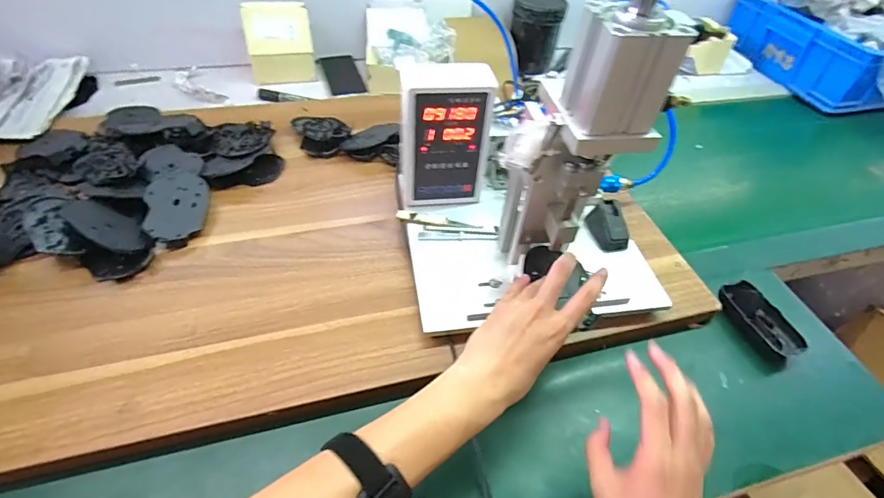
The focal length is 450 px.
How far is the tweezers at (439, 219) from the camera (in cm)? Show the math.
Edges: (395, 215), (482, 227)
Actual size across the view ≈ 11.9 cm
Apparent size = sqrt((482 - 395)^2 + (227 - 215)^2) = 88 px
Depth = focal length * actual size / apparent size = 450 * 11.9 / 88 = 60.9 cm
